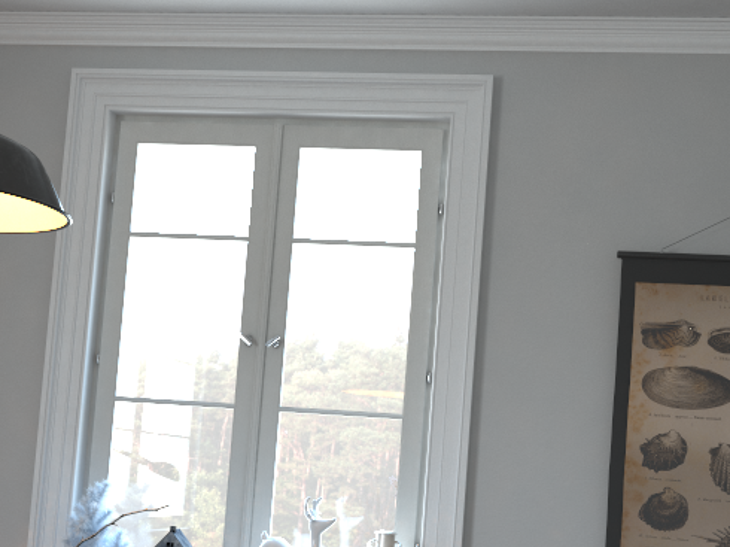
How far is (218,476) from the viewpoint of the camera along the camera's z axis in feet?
14.2

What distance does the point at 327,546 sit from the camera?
420 cm

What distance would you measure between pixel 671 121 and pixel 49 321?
2.12m

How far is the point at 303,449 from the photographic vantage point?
4273 millimetres

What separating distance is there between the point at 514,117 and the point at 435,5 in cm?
43

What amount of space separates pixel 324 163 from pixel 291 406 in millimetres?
810

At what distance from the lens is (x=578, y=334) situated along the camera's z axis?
4.11 meters

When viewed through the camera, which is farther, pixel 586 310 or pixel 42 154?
pixel 42 154

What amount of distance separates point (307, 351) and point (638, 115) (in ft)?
4.26

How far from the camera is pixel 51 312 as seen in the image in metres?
4.44

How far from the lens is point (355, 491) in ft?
13.8

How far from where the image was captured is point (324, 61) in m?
4.43

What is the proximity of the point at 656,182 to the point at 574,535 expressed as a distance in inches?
44.5

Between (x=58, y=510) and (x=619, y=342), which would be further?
(x=58, y=510)

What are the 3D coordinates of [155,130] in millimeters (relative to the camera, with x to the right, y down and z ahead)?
(-707, -480, 4553)

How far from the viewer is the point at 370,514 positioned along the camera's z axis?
4191 mm

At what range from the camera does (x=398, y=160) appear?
437cm

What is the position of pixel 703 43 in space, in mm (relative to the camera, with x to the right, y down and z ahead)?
(1058, -714, 4152)

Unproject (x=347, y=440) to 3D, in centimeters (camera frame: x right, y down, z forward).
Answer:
(-6, 54, 425)

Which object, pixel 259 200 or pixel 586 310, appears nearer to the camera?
pixel 586 310

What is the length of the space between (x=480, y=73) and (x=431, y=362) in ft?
3.10
